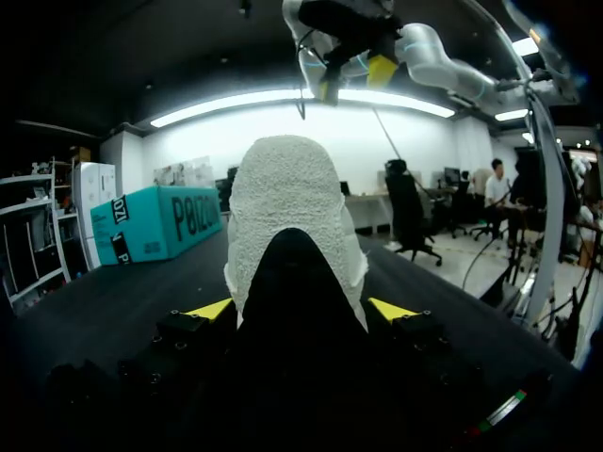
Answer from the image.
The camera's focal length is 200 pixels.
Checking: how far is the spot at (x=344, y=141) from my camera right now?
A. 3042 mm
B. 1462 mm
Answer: A. 3042 mm
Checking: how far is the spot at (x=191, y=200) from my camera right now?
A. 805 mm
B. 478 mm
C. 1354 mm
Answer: B. 478 mm
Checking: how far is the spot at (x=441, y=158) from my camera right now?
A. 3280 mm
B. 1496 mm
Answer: A. 3280 mm
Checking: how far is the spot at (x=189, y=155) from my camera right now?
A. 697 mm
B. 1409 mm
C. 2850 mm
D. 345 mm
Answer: C. 2850 mm
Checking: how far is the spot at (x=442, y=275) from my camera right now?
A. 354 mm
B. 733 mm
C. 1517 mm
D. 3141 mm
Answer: C. 1517 mm
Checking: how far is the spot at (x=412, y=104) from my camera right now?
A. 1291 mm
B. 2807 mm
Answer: B. 2807 mm
